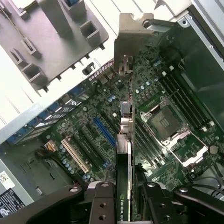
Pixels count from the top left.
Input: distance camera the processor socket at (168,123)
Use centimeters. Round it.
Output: 40
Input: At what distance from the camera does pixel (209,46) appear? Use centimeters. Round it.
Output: 25
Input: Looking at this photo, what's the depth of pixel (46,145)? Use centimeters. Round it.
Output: 38
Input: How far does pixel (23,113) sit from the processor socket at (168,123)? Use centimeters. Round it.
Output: 29
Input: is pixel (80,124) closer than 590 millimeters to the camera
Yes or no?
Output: yes
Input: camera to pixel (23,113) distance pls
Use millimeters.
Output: 250
